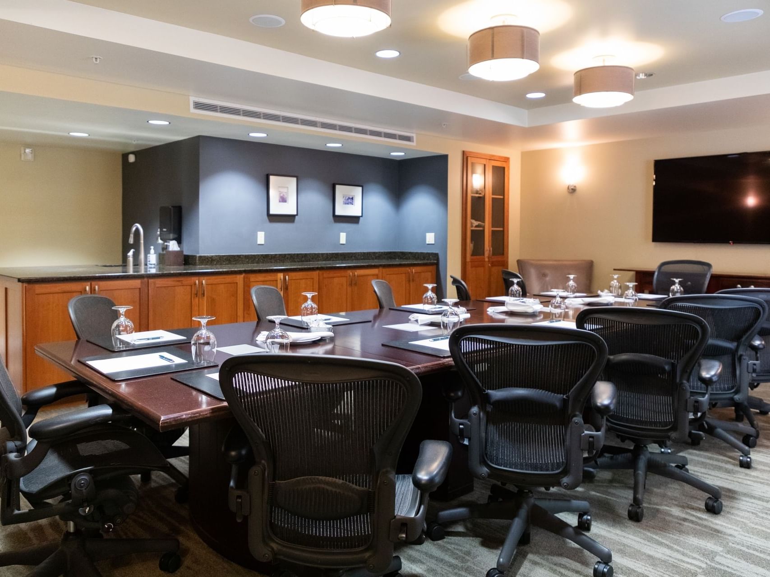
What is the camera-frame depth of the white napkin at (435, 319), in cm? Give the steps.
Edges: (408, 318), (468, 318)
Real size across the view ~ 35.0 cm
Size in pixels = 468 - 408 = 60 px
Focal length ~ 610 px
Distance = focal length * real size / size in pixels = 610 * 35.0 / 60 = 355.8 cm
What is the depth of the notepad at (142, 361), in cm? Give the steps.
Edges: (92, 368), (180, 358)
Real size across the view ~ 34.1 cm
Size in pixels = sqrt((180 - 92)**2 + (368 - 358)**2) = 89 px
Distance = focal length * real size / size in pixels = 610 * 34.1 / 89 = 233.7 cm
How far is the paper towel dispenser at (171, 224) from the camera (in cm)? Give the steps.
Edges: (170, 205), (170, 240)
Real size across the view ~ 35.4 cm
Size in pixels = 240 - 205 = 35 px
Distance = focal length * real size / size in pixels = 610 * 35.4 / 35 = 617.0 cm
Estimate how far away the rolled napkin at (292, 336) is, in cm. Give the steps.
Edges: (257, 336), (332, 337)
Real size across the view ~ 35.3 cm
Size in pixels = sqrt((332 - 257)**2 + (337 - 336)**2) = 75 px
Distance = focal length * real size / size in pixels = 610 * 35.3 / 75 = 287.1 cm
